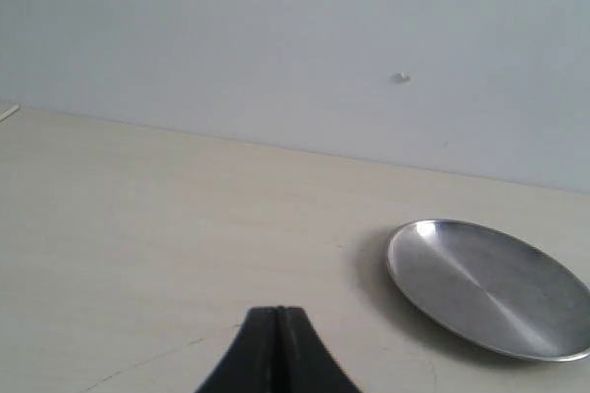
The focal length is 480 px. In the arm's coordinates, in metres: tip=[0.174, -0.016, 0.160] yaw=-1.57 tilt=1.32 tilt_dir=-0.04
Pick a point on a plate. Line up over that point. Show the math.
Plate: at (487, 287)
Spot straight below the gripper: below the picture
Gap right in the picture ~ 0.241 m
Gap up in the picture ~ 0.271 m
Picture right, in the arm's axes = (cos(yaw), sin(yaw)) = (cos(-1.57), sin(-1.57)) = (0.001, -1.000)
Picture up, in the arm's axes = (-sin(yaw), cos(yaw)) = (1.000, 0.001)
Move = gap right * picture right + gap up * picture up = 0.241 * (0.001, -1.000) + 0.271 * (1.000, 0.001) = (0.271, -0.241) m
Goal = tip + move = (0.174, -0.016) + (0.271, -0.241) = (0.445, -0.257) m
Distance to move = sqrt(0.271**2 + (-0.241)**2) = 0.363 m
Lined up before the move (within 0.02 m)? 0.363 >= 0.02, so no
